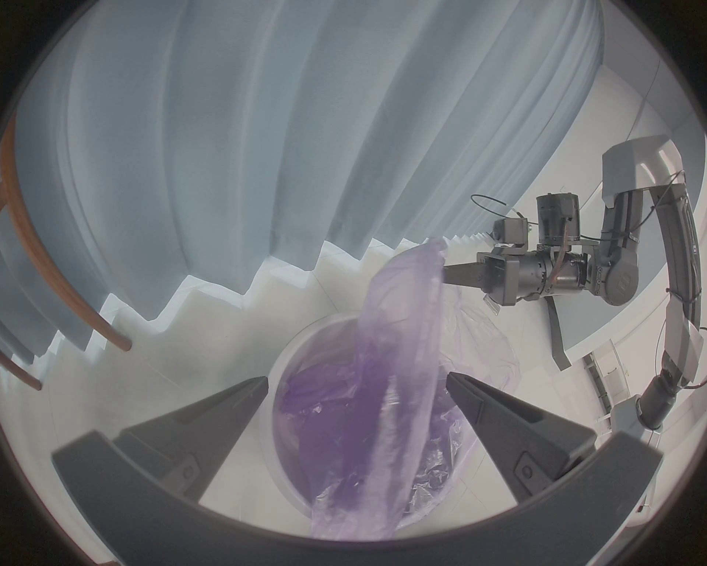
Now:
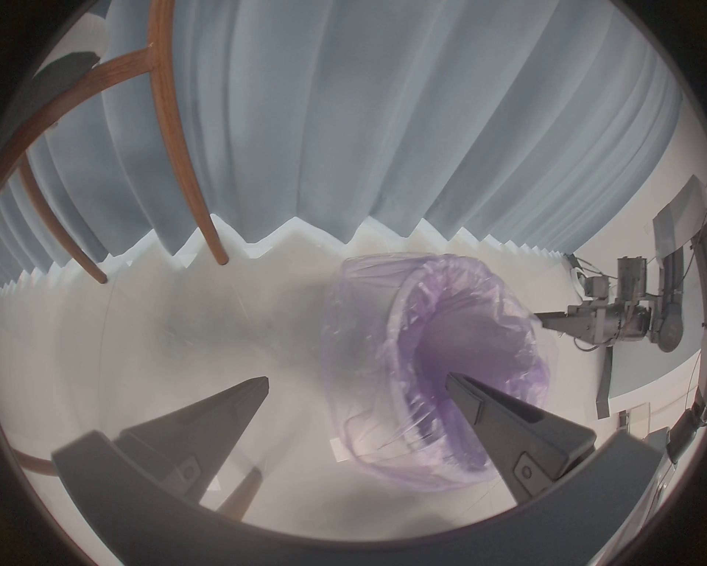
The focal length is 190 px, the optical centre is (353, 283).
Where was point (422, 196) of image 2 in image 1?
[315, 227]
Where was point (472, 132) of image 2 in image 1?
[350, 148]
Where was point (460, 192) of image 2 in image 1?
[359, 209]
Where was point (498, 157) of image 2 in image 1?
[390, 166]
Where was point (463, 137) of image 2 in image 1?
[340, 157]
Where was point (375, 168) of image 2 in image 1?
[246, 215]
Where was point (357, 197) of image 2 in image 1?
[238, 249]
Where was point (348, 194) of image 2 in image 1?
[229, 247]
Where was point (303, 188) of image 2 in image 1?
[187, 247]
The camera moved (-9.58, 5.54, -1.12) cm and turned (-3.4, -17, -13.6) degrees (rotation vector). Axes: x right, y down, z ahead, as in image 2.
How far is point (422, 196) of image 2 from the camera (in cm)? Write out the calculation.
Match in image 1: (315, 227)
Lens distortion: too large to triangulate
Depth by eye ≈ 42.0 cm
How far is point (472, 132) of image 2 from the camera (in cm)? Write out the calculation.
Match in image 1: (350, 148)
Lens distortion: too large to triangulate
Depth by eye ≈ 25.9 cm
